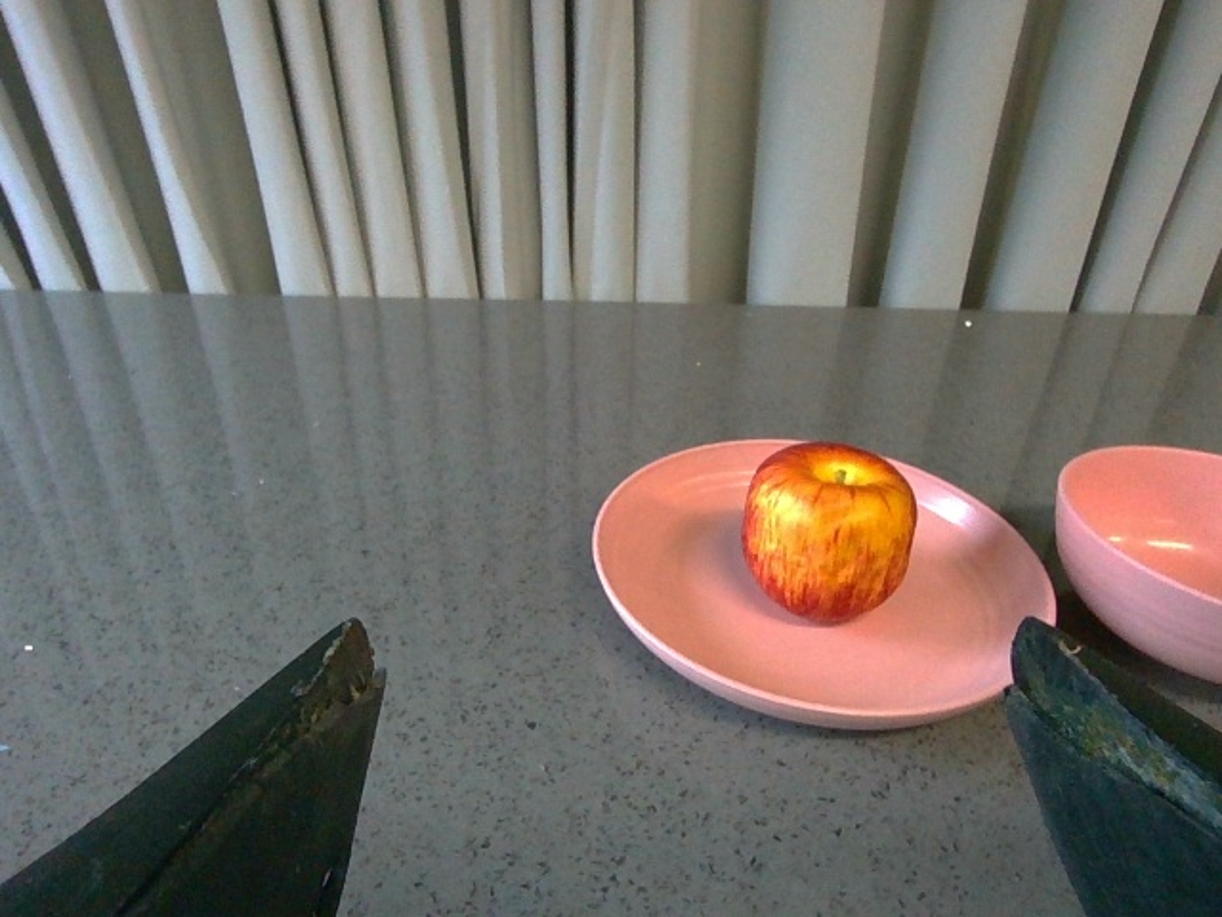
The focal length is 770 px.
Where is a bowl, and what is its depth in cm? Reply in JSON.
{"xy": [1138, 507], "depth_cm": 36.3}
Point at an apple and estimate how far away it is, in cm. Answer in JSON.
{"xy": [829, 516], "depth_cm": 29.0}
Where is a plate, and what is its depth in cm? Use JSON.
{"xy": [927, 658], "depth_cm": 30.6}
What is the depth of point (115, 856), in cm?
6.1
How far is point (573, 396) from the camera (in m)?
0.541
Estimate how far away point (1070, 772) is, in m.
0.086
